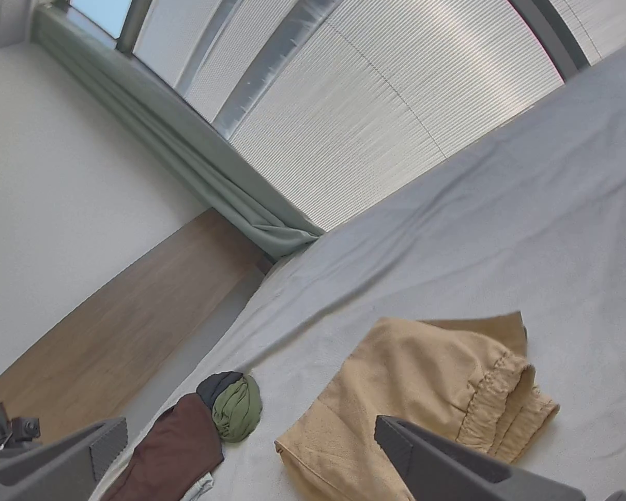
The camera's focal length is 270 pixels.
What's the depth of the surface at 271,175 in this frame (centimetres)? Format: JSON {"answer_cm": 129}
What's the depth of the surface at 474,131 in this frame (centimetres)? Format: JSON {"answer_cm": 96}
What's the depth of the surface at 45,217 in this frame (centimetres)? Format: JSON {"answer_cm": 76}
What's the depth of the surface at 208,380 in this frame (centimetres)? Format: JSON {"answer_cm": 56}
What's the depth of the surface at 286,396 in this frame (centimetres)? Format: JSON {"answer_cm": 42}
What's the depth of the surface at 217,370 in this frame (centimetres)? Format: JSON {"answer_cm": 70}
